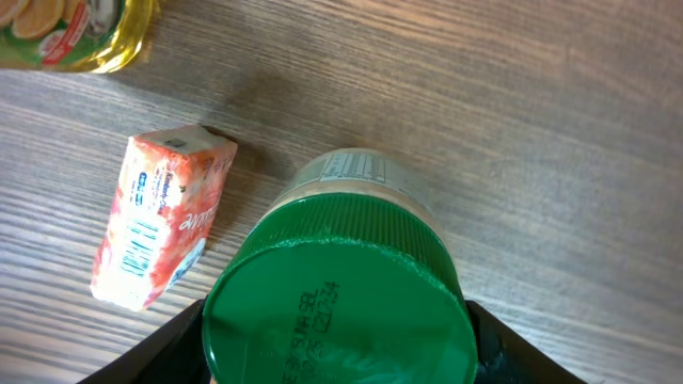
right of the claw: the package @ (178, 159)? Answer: no
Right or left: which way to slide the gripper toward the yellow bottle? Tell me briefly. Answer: left
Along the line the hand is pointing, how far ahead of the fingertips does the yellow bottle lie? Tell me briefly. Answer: Close to 0.065 m.
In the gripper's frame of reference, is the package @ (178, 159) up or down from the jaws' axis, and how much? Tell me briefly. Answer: Shift 0.029 m up to line up.
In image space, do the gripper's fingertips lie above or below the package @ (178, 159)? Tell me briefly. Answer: In the image, the gripper's fingertips are below the package @ (178, 159).
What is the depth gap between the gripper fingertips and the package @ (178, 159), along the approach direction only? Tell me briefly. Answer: It's 0.049 m.
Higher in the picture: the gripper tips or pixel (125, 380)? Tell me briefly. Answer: The gripper tips are higher in the picture.
